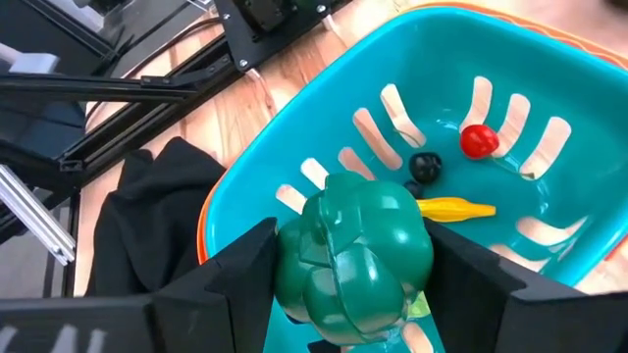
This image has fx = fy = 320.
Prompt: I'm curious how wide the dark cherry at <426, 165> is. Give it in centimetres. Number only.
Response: 2.3

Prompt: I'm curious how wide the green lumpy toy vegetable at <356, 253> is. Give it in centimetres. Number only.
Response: 4.0

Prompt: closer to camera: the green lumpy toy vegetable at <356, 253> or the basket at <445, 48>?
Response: green lumpy toy vegetable

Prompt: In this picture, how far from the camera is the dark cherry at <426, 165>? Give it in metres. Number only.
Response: 0.237

